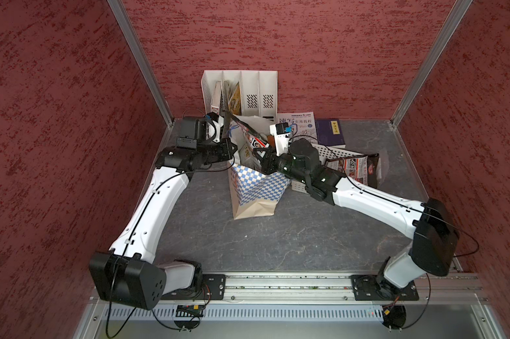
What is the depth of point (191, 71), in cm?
105.6
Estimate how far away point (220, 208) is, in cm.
92.5
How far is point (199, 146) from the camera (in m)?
0.618
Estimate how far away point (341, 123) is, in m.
1.227
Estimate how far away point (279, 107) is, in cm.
120.2
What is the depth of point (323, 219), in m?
0.905
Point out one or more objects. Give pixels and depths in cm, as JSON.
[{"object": "dark blue book", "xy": [329, 132], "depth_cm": 120.6}]
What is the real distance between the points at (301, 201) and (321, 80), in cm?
55.7
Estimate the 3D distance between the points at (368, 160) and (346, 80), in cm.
39.0
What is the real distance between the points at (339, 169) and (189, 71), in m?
0.784
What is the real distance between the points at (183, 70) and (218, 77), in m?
0.155
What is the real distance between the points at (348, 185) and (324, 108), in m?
0.728
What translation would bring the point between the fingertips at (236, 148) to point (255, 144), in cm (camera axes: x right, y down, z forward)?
6.3, -1.4, -3.8
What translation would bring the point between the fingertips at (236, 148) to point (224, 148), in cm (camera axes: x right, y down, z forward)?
-1.8, -0.3, -10.5
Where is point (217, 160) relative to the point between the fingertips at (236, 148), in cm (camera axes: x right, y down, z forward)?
-4.0, 3.3, -9.5
